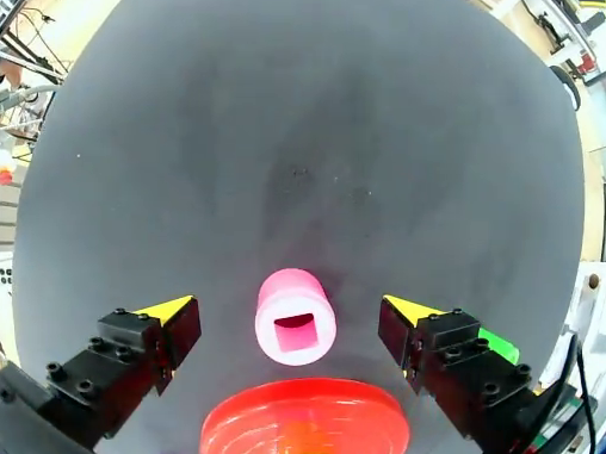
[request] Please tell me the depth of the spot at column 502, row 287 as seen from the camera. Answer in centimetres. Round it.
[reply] 16 centimetres.
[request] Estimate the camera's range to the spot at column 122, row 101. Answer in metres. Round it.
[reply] 0.14 metres.
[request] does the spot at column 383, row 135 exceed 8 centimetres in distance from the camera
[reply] Yep.
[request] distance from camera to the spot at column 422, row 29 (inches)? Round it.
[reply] 6 inches.
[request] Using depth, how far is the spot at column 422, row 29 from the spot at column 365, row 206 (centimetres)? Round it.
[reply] 19 centimetres.
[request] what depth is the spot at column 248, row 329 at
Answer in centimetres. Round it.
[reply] 15 centimetres.
